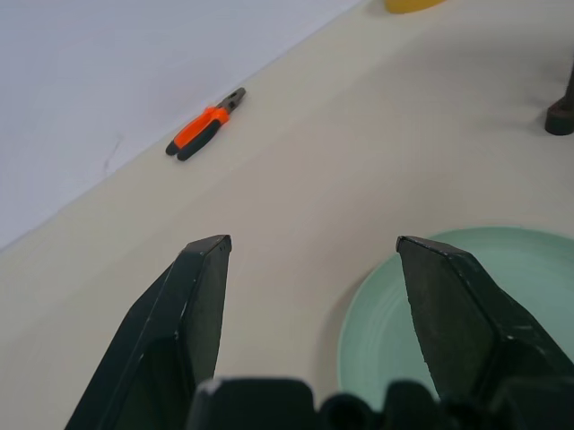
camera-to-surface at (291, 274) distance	11.4 inches.
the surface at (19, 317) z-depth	14.7 inches.
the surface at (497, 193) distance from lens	10.7 inches.
